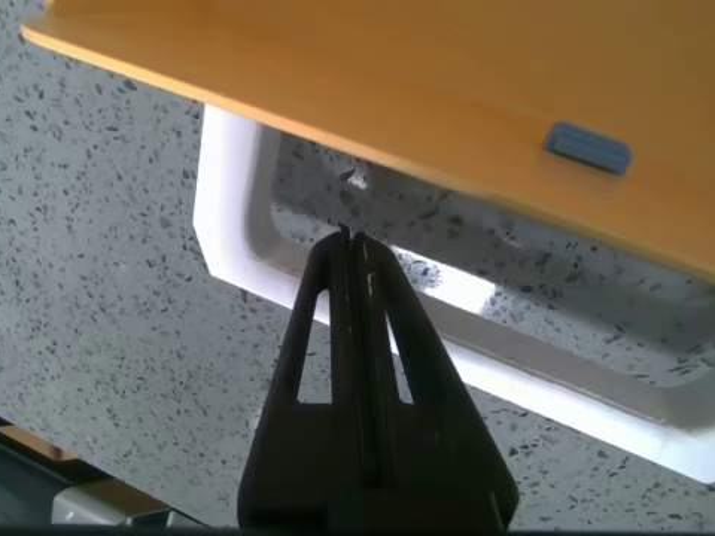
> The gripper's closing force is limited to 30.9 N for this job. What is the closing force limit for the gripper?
30.9 N
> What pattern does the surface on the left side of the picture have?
It is covered in small, irregular dark speckles on a grey background.
> Pixel (341,456) is how far from the camera, in cm? Roughly is fine. Say it as you would aloud.
seven centimetres
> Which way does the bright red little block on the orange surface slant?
The little block on the orange surface is not red but blue-grey, and it slants down toward the right.
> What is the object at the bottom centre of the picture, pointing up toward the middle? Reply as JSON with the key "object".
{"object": "robot gripper"}
